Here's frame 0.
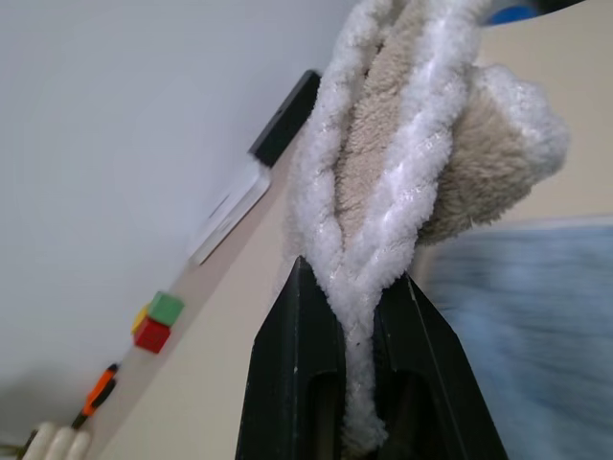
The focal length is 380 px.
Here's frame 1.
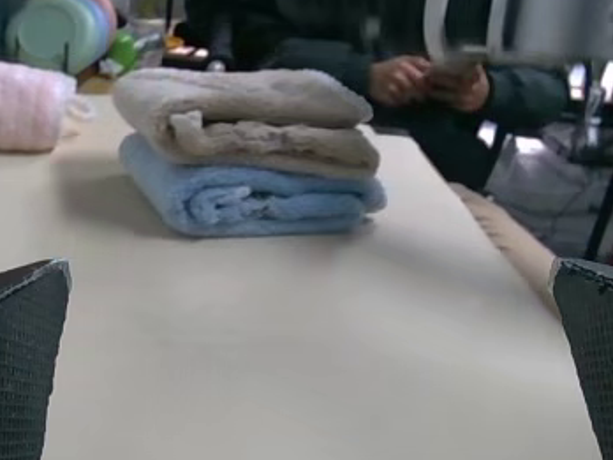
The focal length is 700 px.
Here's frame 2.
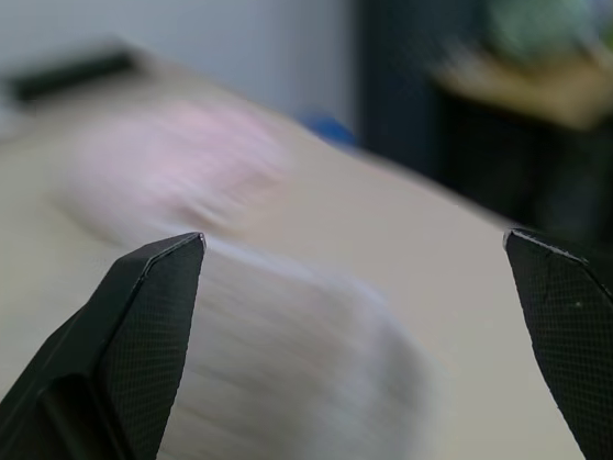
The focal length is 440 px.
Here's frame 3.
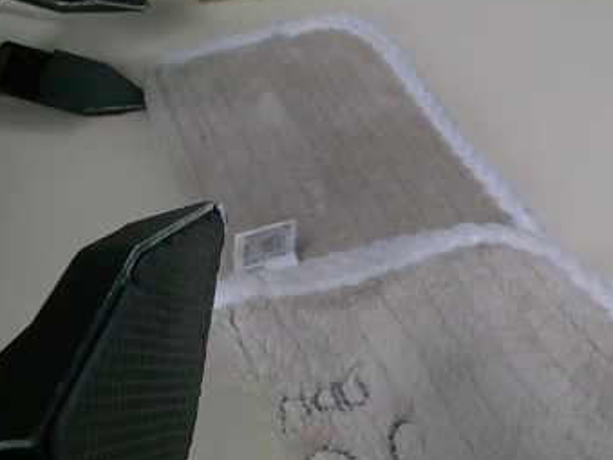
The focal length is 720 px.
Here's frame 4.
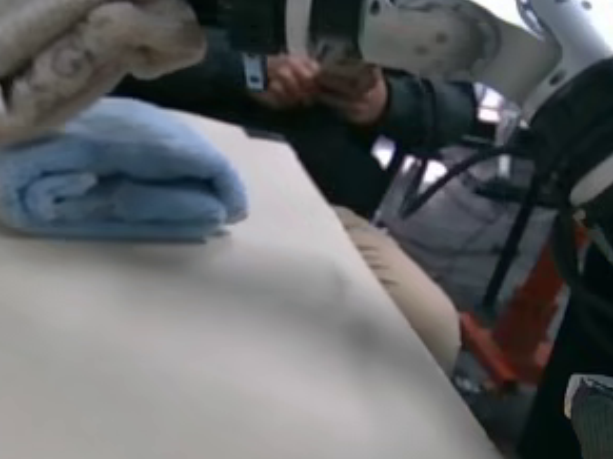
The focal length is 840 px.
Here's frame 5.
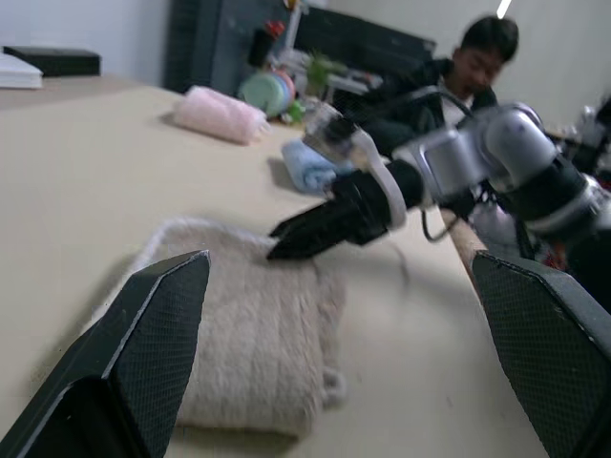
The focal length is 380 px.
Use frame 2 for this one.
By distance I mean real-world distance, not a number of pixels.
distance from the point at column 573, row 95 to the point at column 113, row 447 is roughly 905 millimetres
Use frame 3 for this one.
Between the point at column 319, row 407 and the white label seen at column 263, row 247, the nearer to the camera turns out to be the point at column 319, row 407.
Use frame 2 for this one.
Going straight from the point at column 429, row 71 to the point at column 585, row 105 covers 286 millimetres.
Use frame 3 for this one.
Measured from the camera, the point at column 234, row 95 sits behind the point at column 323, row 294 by 96 millimetres.
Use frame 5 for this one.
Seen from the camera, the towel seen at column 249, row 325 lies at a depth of 205 millimetres.
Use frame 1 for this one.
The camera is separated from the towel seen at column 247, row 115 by 443 millimetres.
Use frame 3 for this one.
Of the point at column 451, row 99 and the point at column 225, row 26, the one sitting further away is the point at column 225, row 26.
